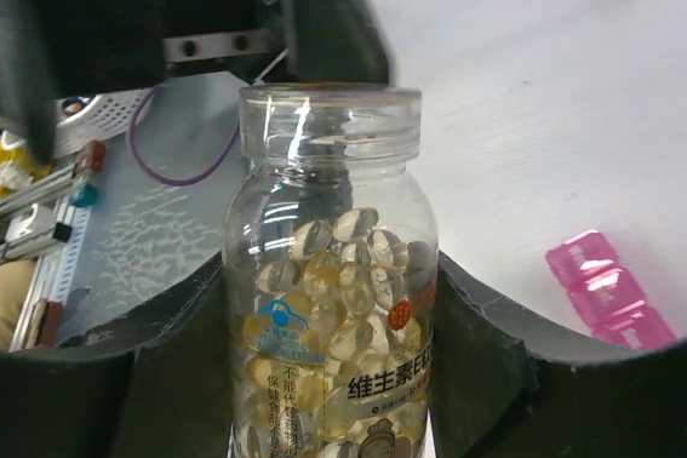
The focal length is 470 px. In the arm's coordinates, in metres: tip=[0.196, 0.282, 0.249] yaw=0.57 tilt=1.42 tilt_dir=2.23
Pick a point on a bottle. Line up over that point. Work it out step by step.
Bottle: pixel (331, 241)
Where the gripper would land: (510, 360)
Error right in the picture: about 0.028 m (as if seen from straight overhead; perspective puts the point's pixel left of the landing spot)
Error up in the picture: about -0.021 m (as if seen from straight overhead; perspective puts the point's pixel above the landing spot)
Picture right, in the arm's axes = (cos(yaw), sin(yaw)) = (cos(0.57), sin(0.57)) = (0.842, 0.540)
Picture up, in the arm's axes = (-sin(yaw), cos(yaw)) = (-0.540, 0.842)
Move = error right * picture right + error up * picture up = 0.028 * (0.842, 0.540) + (-0.021) * (-0.540, 0.842) = (0.035, -0.003) m
Target = tip + move = (0.196, 0.282) + (0.035, -0.003) = (0.231, 0.279) m
Distance to move = sqrt(0.035^2 + (-0.003)^2) = 0.035 m
Lined up before the move (within 0.02 m)? 0.035 >= 0.02, so no
